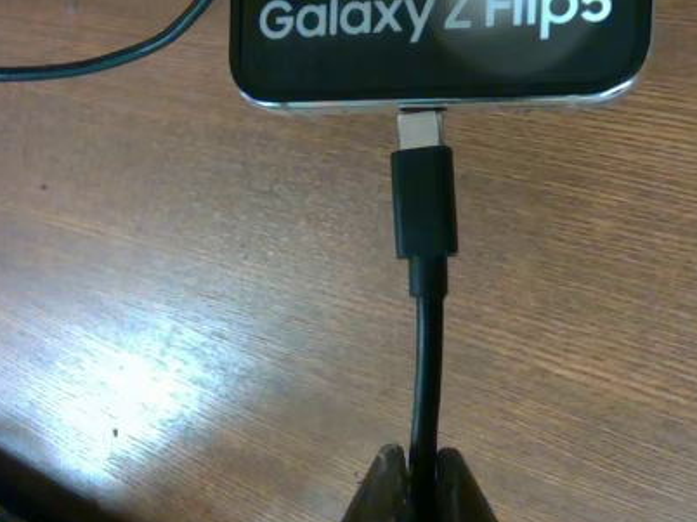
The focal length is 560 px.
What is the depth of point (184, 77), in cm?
29.5
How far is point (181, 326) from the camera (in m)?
0.28
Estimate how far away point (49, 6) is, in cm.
34.2
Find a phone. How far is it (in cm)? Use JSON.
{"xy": [370, 33], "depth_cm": 8.8}
